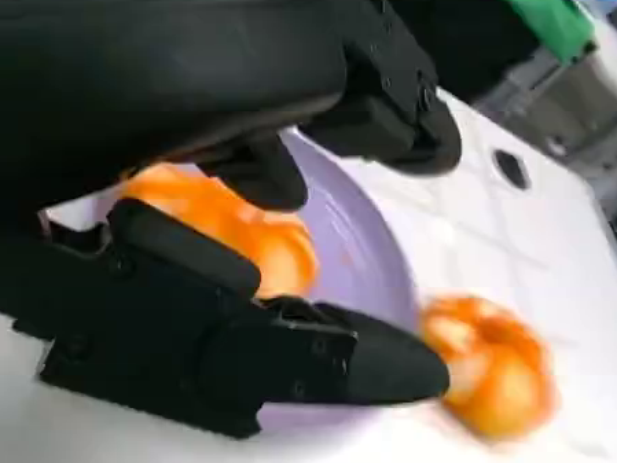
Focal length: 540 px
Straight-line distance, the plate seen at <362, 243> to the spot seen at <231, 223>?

Close to 5.0 in.

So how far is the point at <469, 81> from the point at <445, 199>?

Roughly 22.1 in in a straight line.

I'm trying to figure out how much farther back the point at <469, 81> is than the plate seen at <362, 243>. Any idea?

24.2 in, approximately.

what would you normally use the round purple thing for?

serving or holding food

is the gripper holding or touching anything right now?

its fingers are over the orange stuff on the plate, but it's not clear if they're gripping any of it.

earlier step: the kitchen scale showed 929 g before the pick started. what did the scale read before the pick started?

929 g

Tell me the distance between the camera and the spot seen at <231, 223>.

I'd say 10.5 in.

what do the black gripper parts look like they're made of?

they look like hard black plastic or metal.

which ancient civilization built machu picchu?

the inca

